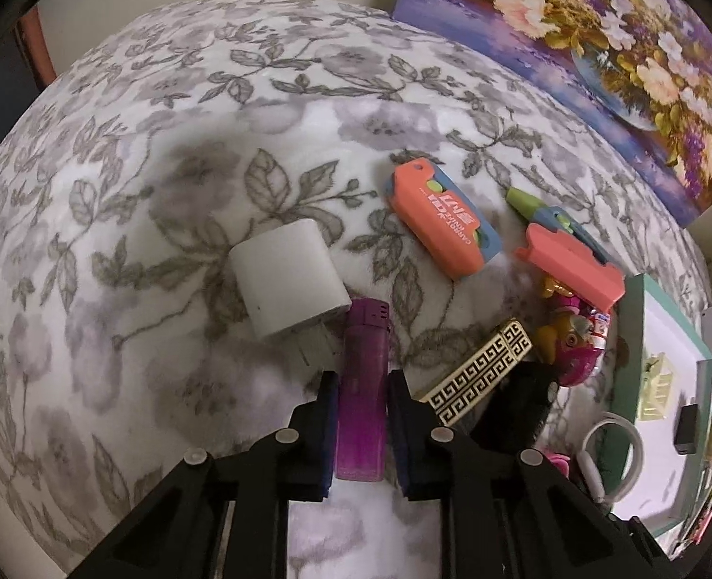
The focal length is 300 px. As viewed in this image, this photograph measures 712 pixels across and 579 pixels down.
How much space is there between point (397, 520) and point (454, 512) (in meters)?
0.093

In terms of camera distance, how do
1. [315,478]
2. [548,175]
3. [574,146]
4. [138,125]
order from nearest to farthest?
[315,478], [138,125], [548,175], [574,146]

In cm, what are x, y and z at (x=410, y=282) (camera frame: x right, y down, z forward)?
(2.8, -0.4, 15.2)

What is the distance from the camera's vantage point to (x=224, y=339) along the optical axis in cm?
12.9

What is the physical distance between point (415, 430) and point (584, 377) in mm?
113

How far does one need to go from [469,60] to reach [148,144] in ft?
1.111

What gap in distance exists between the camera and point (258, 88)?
186 millimetres

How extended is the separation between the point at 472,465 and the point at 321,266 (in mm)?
91

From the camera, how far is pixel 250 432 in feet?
0.387

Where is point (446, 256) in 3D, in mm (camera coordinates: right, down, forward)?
(45, -17, 144)

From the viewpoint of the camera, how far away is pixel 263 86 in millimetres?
188

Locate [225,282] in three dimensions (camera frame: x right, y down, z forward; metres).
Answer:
(-0.065, -0.004, 0.137)

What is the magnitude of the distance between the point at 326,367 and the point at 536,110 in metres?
0.336

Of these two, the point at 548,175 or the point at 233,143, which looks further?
the point at 548,175

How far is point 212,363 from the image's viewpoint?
125 mm

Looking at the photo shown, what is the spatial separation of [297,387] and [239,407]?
2.9 centimetres

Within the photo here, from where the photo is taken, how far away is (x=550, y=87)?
0.262 metres

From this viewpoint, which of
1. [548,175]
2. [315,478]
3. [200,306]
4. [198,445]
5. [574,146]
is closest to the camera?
[315,478]

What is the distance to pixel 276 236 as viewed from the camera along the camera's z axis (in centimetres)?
12.1

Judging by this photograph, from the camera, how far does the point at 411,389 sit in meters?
0.135

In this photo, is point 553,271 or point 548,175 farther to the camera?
point 548,175

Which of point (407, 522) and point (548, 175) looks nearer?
point (407, 522)

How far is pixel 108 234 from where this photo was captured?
5.24 inches
